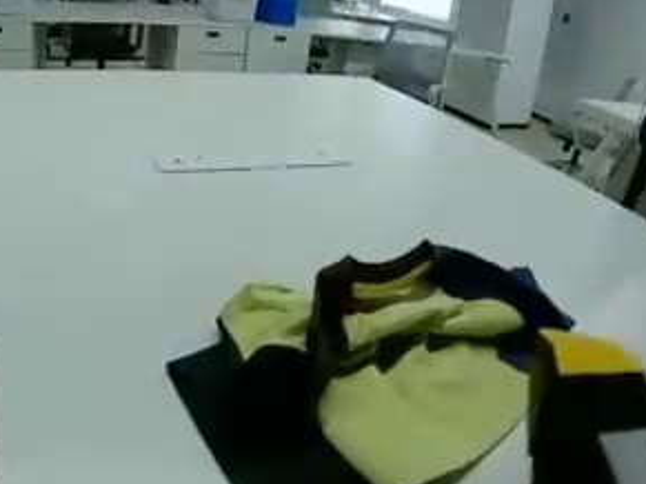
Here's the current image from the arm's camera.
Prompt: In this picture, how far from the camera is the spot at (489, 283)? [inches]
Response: 16.4 in.

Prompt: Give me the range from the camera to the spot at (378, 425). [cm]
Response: 29.5 cm.

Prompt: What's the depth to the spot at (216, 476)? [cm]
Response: 24.4 cm.

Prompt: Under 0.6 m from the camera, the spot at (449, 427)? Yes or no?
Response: Yes.

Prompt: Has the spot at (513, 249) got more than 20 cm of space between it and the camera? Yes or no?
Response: Yes.

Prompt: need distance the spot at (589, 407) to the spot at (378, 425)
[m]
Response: 0.234 m.

